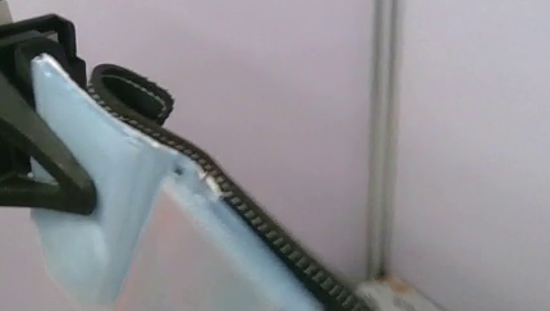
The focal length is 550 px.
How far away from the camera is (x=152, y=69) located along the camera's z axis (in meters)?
0.690

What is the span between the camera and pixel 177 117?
724 mm

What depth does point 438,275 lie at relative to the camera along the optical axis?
2.808ft

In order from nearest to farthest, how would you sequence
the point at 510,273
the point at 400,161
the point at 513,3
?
1. the point at 513,3
2. the point at 510,273
3. the point at 400,161

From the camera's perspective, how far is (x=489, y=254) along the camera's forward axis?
757mm

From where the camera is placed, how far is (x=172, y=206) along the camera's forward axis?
0.169m

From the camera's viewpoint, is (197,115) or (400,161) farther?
(400,161)

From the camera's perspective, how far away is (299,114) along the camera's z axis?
2.665 feet

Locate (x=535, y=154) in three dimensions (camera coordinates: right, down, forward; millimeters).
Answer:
(285, 1, 668)

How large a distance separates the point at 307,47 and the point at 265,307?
0.660 m

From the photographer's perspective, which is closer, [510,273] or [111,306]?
[111,306]

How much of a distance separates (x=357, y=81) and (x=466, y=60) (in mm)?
159

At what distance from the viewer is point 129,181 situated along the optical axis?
0.180 meters

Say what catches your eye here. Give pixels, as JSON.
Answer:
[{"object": "clear window pocket", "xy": [196, 300]}]

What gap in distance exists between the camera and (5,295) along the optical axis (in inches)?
26.84

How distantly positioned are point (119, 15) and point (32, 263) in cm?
34.0

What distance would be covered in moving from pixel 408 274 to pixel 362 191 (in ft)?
0.507

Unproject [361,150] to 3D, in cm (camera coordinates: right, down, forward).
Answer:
(12.9, -0.6, 88.4)
